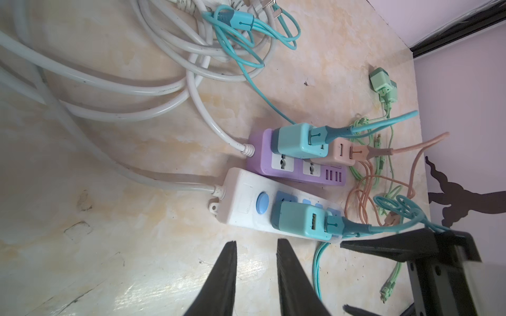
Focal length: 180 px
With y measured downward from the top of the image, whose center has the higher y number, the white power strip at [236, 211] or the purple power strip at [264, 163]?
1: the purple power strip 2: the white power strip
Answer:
2
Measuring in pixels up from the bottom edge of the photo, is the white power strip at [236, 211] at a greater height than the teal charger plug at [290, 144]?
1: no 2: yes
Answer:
1
